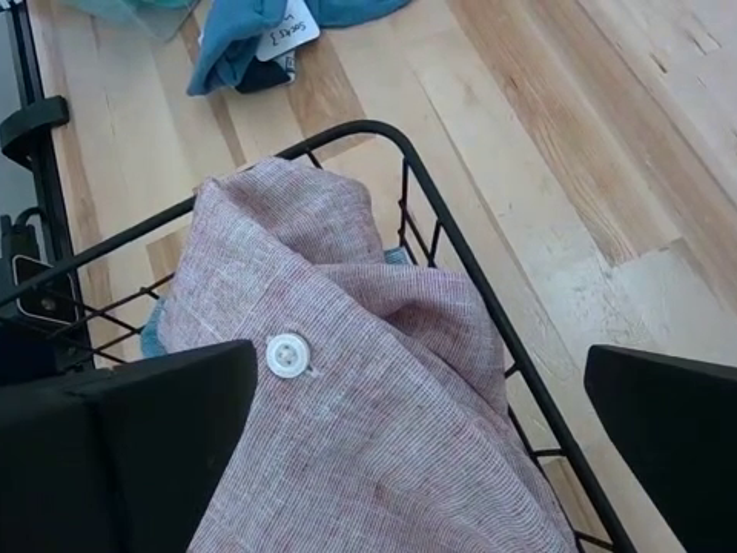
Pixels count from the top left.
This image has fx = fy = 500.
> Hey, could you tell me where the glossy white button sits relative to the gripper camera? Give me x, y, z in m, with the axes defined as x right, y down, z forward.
(-0.026, 0.022, 0.145)
